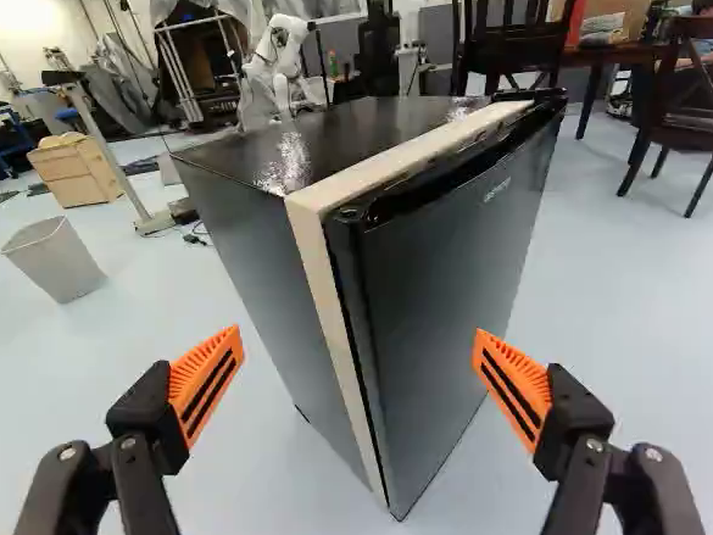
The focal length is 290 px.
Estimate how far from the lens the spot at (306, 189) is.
26.8 centimetres.
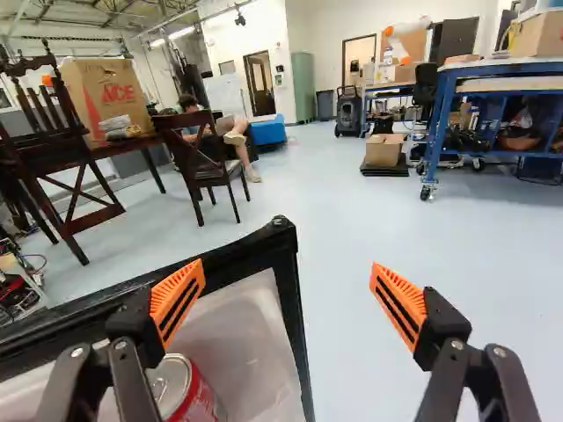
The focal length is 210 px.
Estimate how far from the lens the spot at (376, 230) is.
153.9 centimetres.
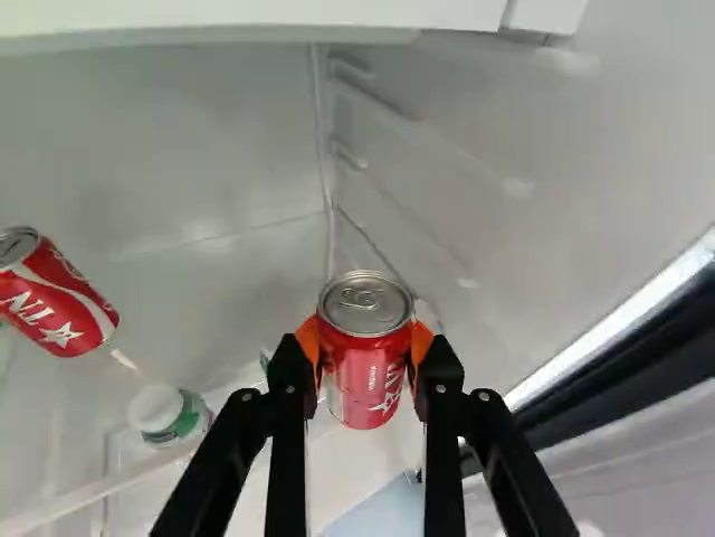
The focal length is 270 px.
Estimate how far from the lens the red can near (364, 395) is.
15.9 centimetres.
